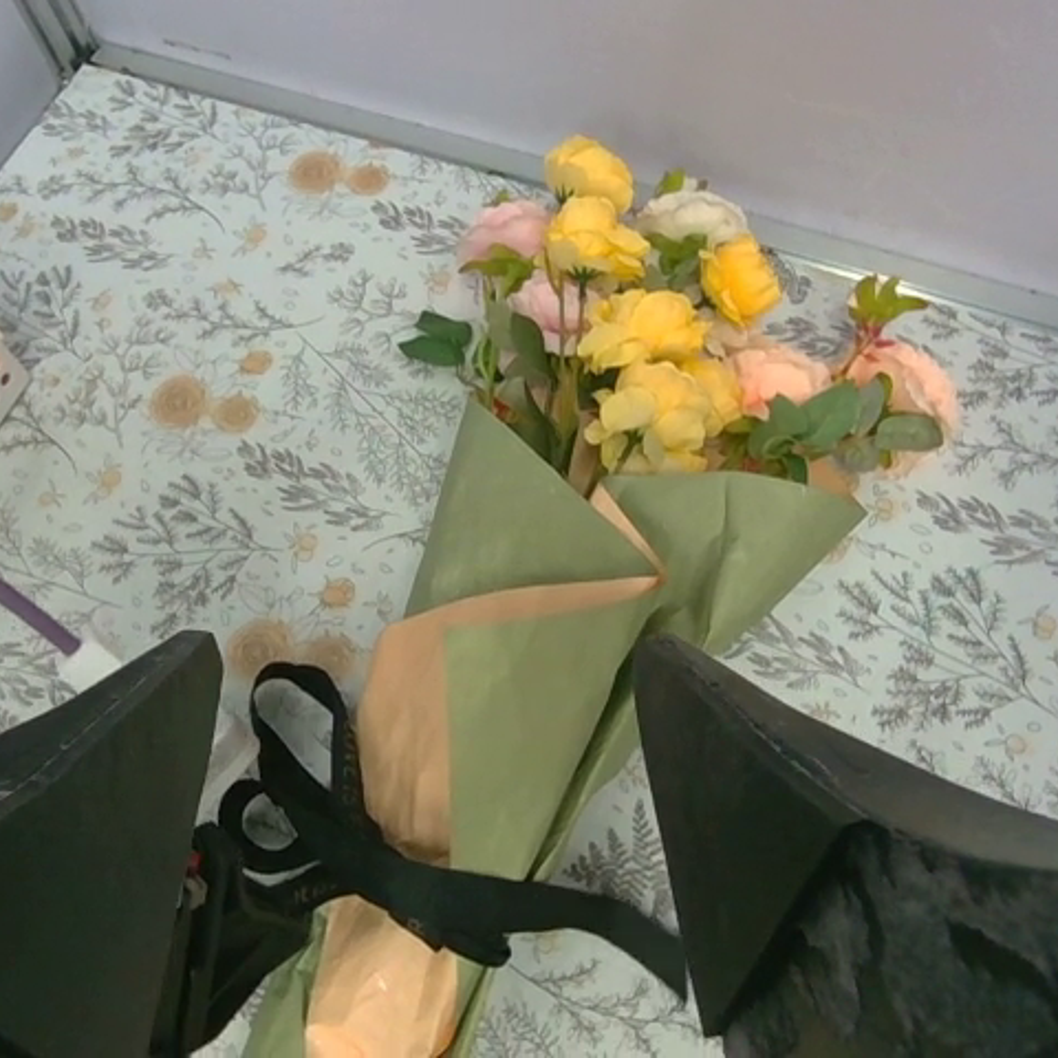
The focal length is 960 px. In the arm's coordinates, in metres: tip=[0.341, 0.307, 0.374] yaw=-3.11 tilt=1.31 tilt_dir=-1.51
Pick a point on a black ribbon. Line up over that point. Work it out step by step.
Black ribbon: pixel (463, 909)
Spot straight below the gripper: (517, 867)
Offset right in the picture ≈ -0.024 m
Offset up in the picture ≈ -0.018 m
Picture right, in the arm's axes = (cos(yaw), sin(yaw)) = (cos(-3.11), sin(-3.11)) = (-1.000, -0.032)
Picture up, in the arm's axes = (-sin(yaw), cos(yaw)) = (0.032, -1.000)
Move = offset right × picture right + offset up × picture up = -0.024 × (-1.000, -0.032) + (-0.018) × (0.032, -1.000) = (0.023, 0.019) m
Target = tip + move = (0.341, 0.307) + (0.023, 0.019) = (0.364, 0.326) m
Length of the move = √(0.023² + 0.019²) = 0.030 m
Lined up before moving (within 0.02 m)? 0.030 ≥ 0.02, so no
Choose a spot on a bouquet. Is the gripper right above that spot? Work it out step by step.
Bouquet: pixel (664, 450)
Spot straight below the gripper: (517, 867)
Offset right in the picture ≈ 0.084 m
Offset up in the picture ≈ 0.202 m
Picture right, in the arm's axes = (cos(yaw), sin(yaw)) = (cos(-3.11), sin(-3.11)) = (-1.000, -0.032)
Picture up, in the arm's axes = (-sin(yaw), cos(yaw)) = (0.032, -1.000)
Move = offset right × picture right + offset up × picture up = 0.084 × (-1.000, -0.032) + 0.202 × (0.032, -1.000) = (-0.078, -0.205) m
Target = tip + move = (0.341, 0.307) + (-0.078, -0.205) = (0.263, 0.102) m
Length of the move = √((-0.078)² + (-0.205)²) = 0.219 m
Lined up (within 0.02 m)? 0.219 ≥ 0.02, so no
